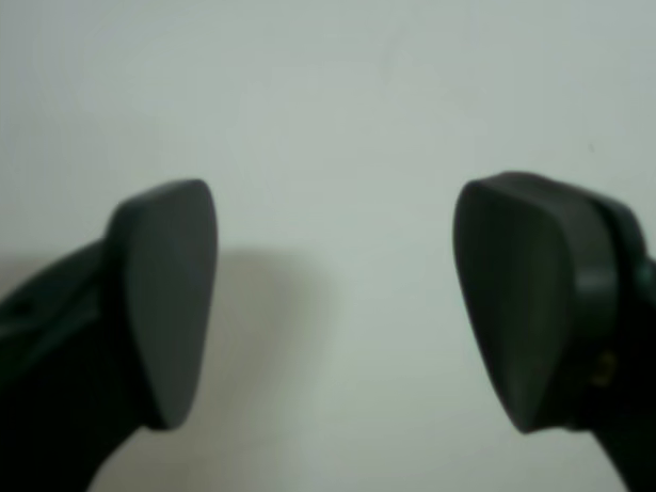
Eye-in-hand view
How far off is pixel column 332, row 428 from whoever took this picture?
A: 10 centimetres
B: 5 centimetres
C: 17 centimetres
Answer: C
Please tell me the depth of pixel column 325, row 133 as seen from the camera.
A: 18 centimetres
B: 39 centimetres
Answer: A
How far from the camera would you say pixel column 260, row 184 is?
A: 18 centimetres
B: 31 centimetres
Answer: A
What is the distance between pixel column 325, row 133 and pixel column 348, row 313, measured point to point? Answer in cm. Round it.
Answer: 5 centimetres
